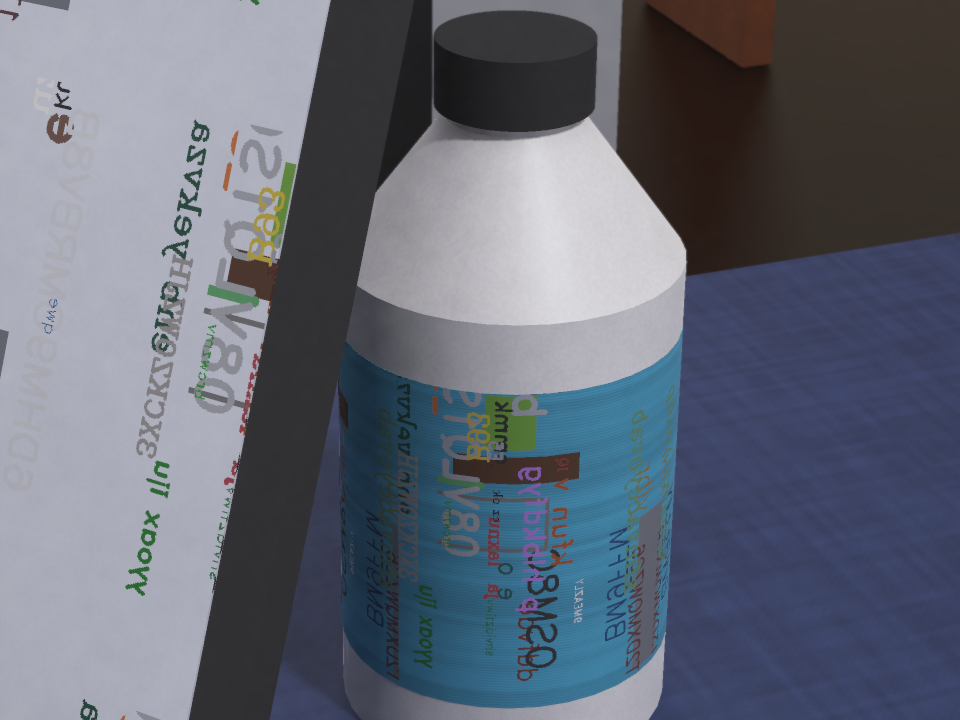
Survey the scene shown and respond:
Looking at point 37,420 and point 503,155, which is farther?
point 503,155

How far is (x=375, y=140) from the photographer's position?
33.7 centimetres

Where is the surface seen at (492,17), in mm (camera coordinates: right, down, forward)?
(2, -64, 435)

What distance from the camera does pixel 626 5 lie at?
11.808 ft

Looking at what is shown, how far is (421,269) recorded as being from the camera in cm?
42.0

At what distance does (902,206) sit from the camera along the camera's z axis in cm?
288.9

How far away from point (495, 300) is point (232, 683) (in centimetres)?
10.1

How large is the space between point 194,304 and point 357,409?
99 millimetres

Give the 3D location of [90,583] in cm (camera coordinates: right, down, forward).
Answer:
(-5.9, 3.4, 35.4)

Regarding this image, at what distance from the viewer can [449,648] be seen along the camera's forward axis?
44.7cm

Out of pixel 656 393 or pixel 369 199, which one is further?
pixel 656 393

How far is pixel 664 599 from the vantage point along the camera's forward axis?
0.468 m

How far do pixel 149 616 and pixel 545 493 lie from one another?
10.3 centimetres

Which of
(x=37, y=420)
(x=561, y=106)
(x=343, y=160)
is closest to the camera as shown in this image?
(x=343, y=160)

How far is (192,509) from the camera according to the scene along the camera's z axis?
13.60 inches

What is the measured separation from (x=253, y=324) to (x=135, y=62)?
45mm

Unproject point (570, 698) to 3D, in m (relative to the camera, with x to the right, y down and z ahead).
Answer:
(0.018, 0.066, 0.453)

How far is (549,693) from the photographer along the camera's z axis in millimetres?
451

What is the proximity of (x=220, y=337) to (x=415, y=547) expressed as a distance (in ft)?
0.355

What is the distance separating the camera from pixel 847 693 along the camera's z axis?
1.585 ft

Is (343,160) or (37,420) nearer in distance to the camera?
(343,160)

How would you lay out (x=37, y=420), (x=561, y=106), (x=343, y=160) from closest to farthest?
(x=343, y=160), (x=37, y=420), (x=561, y=106)
